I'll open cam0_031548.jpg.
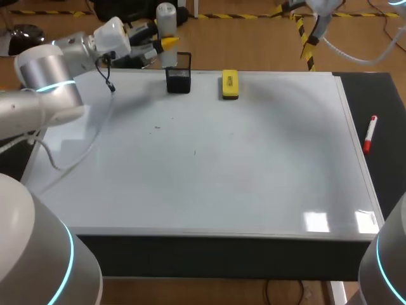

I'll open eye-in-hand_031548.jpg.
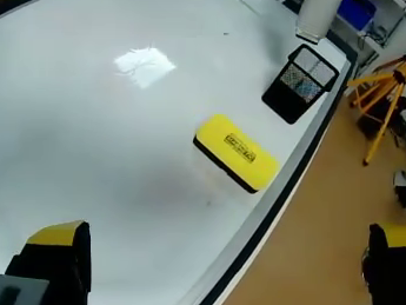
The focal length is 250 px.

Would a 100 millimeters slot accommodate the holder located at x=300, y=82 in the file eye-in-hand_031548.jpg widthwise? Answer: Yes.
